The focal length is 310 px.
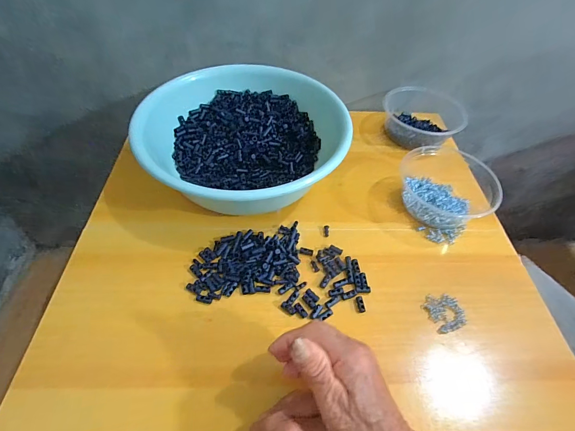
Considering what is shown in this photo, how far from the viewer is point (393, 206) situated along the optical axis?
0.474 m

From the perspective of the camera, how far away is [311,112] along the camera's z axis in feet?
1.714

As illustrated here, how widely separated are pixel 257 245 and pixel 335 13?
412mm

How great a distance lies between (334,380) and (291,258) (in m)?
0.184

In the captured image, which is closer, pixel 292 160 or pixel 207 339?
pixel 207 339

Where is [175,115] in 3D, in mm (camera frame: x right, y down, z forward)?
(-181, -163, 503)

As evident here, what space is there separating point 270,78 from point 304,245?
1.011 feet

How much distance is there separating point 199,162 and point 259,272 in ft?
0.701

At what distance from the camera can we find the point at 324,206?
0.472 m

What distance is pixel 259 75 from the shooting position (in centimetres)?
53.8

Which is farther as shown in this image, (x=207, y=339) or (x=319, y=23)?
(x=319, y=23)

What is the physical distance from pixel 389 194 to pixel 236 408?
35.9 centimetres

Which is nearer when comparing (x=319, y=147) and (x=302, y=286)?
(x=302, y=286)

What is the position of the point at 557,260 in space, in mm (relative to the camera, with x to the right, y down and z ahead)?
(890, 148, 1022)

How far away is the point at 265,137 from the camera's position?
504 mm

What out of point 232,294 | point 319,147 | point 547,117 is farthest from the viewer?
point 547,117

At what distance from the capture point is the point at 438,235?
1.433 feet

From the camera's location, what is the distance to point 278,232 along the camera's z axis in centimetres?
43.0

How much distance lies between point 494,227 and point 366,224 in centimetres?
18.6

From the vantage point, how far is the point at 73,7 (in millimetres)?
496

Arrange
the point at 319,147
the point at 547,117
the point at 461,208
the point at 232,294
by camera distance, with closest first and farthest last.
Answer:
the point at 232,294
the point at 461,208
the point at 319,147
the point at 547,117

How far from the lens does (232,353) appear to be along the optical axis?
339mm

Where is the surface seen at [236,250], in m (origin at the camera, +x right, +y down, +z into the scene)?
(-0.067, 0.046, 0.406)
